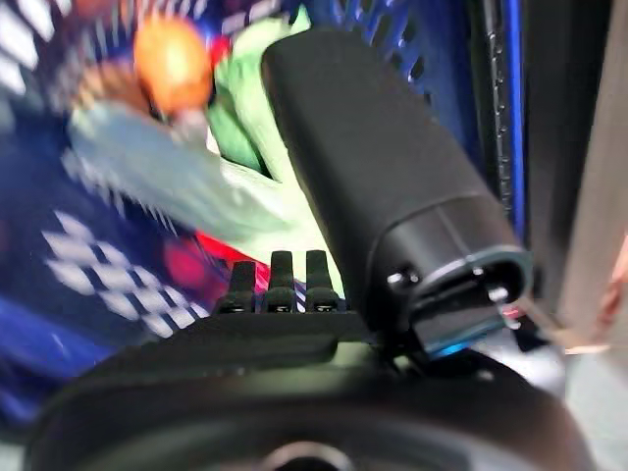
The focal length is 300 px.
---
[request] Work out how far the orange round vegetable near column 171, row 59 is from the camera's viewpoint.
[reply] 273 millimetres
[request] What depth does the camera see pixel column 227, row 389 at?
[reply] 47 millimetres
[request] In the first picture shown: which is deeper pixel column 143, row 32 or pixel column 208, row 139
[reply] Pixel column 208, row 139
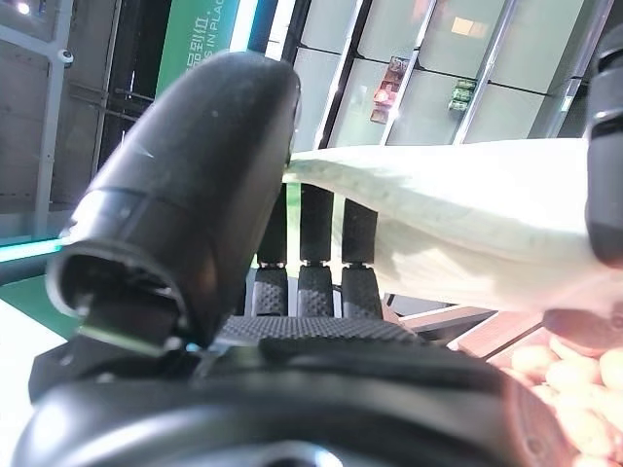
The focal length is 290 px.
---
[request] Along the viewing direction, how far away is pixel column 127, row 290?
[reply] 57 millimetres
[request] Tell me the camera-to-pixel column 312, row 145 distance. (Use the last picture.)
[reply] 2227 millimetres
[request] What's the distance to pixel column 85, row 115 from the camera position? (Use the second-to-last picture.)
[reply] 260 millimetres
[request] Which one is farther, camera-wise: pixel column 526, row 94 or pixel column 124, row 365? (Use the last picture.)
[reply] Pixel column 526, row 94
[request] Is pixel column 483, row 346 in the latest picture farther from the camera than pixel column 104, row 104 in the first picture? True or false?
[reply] True
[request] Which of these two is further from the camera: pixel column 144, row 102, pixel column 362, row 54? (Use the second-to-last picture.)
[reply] Pixel column 144, row 102
